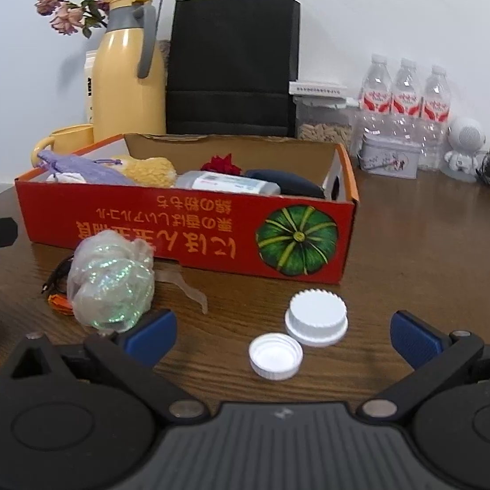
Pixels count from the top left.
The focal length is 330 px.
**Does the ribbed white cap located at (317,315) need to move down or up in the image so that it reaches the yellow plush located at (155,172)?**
up

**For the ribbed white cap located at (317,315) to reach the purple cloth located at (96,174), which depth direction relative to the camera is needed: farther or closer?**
farther

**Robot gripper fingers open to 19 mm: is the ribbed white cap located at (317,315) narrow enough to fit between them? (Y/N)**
N

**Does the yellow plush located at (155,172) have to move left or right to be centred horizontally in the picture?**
right

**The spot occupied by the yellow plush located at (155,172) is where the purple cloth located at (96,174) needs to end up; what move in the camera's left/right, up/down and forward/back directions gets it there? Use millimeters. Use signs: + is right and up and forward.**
(+47, +8, +53)

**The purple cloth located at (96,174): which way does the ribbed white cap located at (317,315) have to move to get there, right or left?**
left

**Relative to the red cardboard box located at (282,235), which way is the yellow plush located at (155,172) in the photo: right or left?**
left

